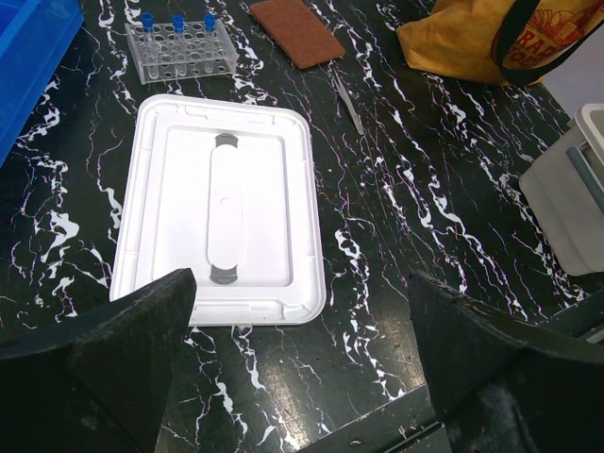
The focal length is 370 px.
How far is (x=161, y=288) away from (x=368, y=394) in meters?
0.332

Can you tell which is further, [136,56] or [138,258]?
[136,56]

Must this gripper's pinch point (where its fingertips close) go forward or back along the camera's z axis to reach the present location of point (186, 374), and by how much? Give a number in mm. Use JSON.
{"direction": "forward", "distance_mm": 204}

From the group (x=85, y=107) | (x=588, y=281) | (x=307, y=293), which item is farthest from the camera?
(x=588, y=281)

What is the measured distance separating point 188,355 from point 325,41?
1.718 feet

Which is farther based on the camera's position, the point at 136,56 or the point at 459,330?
the point at 136,56

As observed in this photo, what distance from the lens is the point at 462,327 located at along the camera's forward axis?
0.098 meters

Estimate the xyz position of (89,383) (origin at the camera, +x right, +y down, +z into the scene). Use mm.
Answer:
(-45, 33, 77)

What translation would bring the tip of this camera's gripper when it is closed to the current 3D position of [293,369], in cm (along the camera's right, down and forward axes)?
(-0.9, 12.5, 23.0)

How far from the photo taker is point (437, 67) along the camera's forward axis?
64.1cm

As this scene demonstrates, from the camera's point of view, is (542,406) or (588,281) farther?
(588,281)

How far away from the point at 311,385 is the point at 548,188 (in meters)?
0.434

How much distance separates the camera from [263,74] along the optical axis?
0.555 metres

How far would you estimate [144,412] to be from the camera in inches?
4.09

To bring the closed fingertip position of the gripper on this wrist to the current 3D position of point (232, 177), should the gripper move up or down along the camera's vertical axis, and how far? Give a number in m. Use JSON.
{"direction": "up", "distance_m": 0.084}

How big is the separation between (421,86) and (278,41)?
255 mm

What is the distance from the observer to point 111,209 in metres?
0.405

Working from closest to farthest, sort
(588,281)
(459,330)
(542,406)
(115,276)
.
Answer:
(542,406)
(459,330)
(115,276)
(588,281)

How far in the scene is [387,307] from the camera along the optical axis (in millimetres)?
436

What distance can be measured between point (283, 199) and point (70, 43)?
0.357 metres

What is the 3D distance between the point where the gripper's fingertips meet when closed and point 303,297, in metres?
0.264

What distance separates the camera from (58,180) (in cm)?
40.5

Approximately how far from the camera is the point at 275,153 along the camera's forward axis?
0.490 m

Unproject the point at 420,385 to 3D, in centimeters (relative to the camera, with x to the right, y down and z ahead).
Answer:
(13.0, 17.2, 40.5)

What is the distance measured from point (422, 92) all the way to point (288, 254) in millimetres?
396

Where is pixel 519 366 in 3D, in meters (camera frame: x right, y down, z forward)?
(0.043, 0.027, 0.073)

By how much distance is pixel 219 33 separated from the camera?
523 mm
